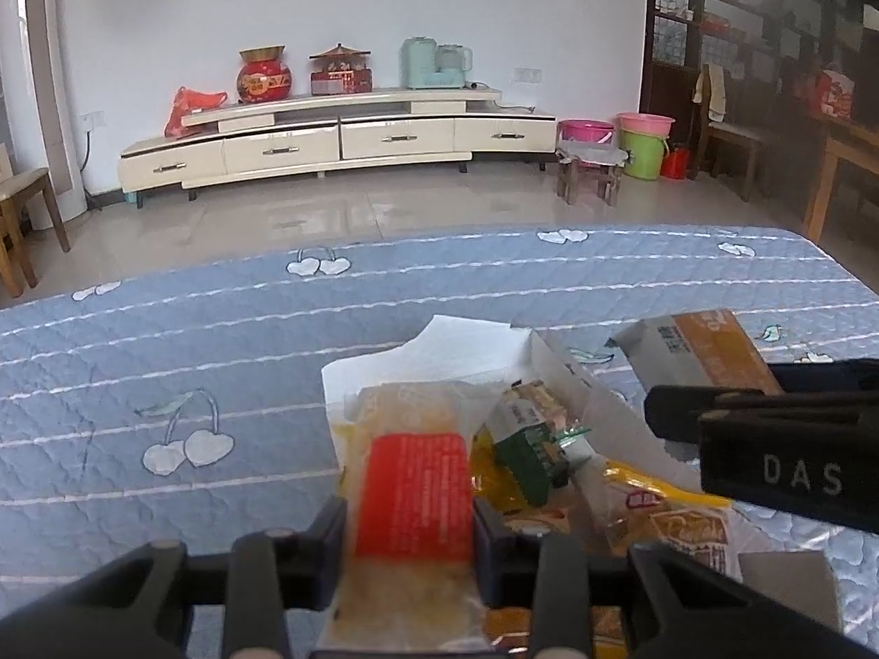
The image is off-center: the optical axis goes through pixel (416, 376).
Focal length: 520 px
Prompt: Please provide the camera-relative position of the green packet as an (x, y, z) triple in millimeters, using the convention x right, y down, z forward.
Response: (59, 26, 238)

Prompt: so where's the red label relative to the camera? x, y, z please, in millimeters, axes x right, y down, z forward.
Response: (1, 27, 135)

